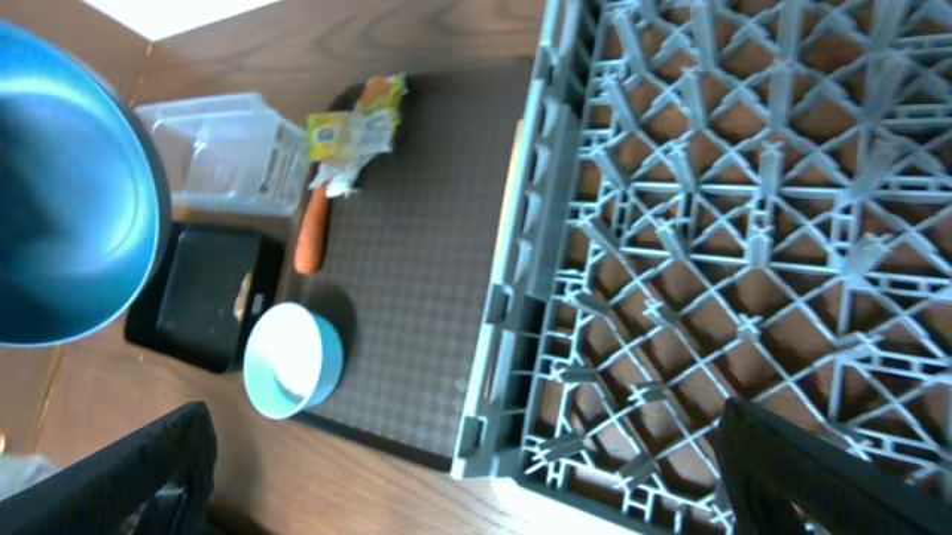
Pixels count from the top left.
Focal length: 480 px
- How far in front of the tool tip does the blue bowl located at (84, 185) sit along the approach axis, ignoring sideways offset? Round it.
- About 24 cm.
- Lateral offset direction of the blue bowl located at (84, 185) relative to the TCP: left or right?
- Left for the blue bowl located at (84, 185).
